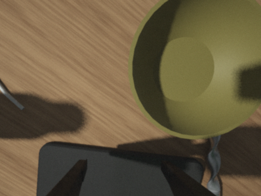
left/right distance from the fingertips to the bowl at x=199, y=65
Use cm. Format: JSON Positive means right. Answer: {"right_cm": 6.8}
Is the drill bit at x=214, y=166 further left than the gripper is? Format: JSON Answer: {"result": false}
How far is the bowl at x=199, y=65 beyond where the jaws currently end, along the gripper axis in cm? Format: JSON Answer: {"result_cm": 3.0}
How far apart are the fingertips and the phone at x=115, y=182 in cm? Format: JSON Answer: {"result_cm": 4.1}
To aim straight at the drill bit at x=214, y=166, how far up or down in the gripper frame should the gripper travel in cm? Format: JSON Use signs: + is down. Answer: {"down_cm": 1.7}
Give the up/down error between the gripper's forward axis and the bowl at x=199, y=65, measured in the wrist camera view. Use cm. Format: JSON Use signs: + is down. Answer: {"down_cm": -7.8}
